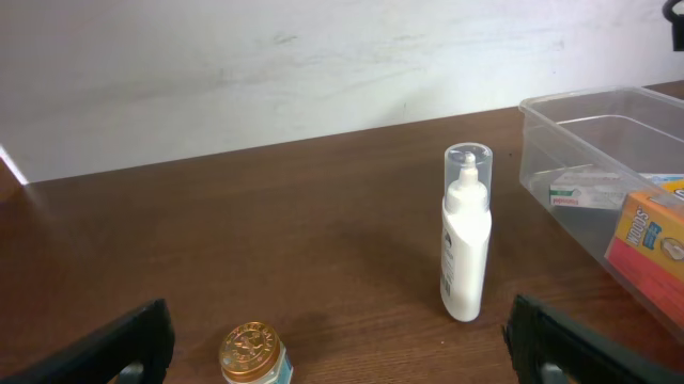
**Question:** Tell me if the jar at column 252, row 356 is further right than the fingers.
(A) No
(B) Yes
**Answer:** (A)

**Question:** Along the direction of approach, how far does the bottle at column 466, row 217 lie ahead of the tips?
(A) 125 mm
(B) 21 mm
(C) 38 mm
(D) 69 mm
**Answer:** (A)

**Question:** Which direction along the image's vertical axis must the gripper shift to point at the jar at column 252, row 356?
(A) up
(B) down
**Answer:** (B)

**Question:** Where does the bottle at column 466, row 217 sit laterally compared with the fingertips?
(A) right by 81 mm
(B) left by 81 mm
**Answer:** (A)

**Question:** How far does the TCP still need to travel forward to reach the level of the jar at column 252, row 356?
(A) 79 mm
(B) 42 mm
**Answer:** (A)

